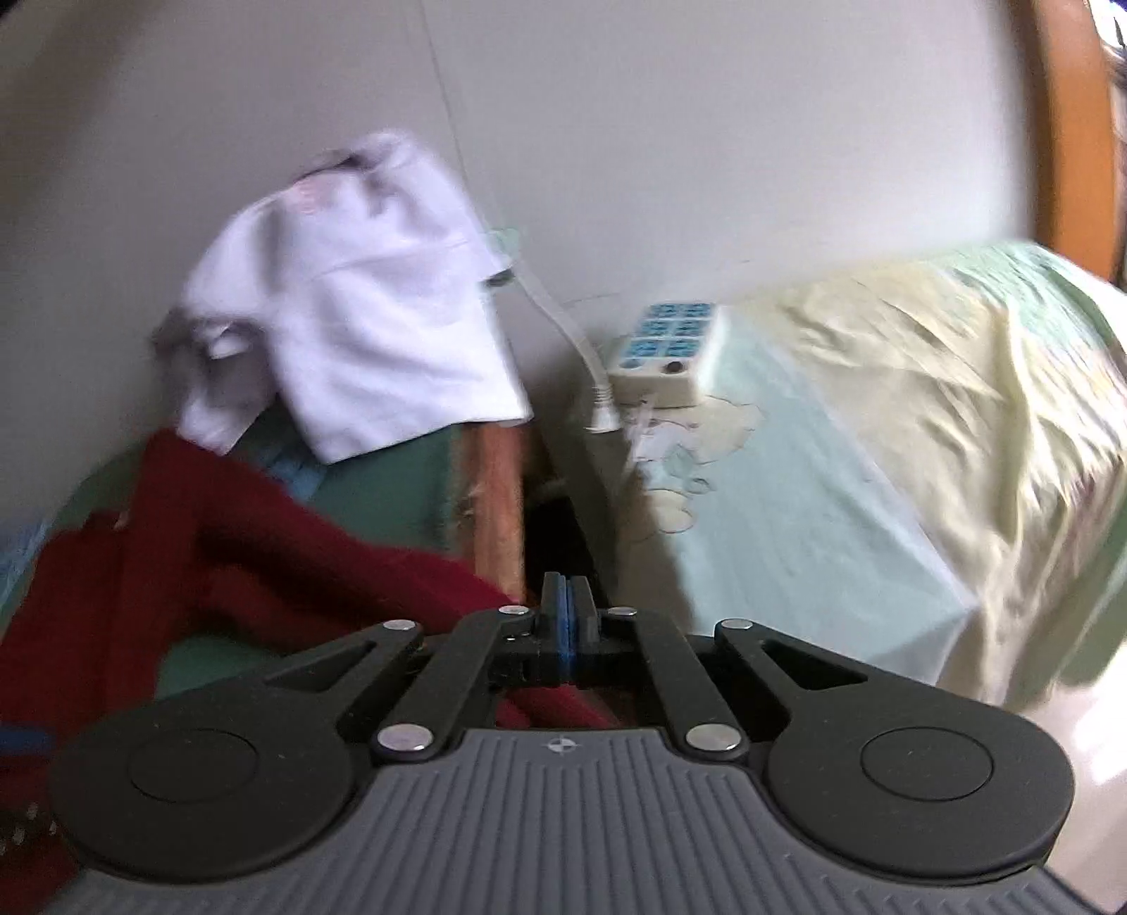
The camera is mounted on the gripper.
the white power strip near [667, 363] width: 10.8 centimetres
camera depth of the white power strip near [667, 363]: 50.5 centimetres
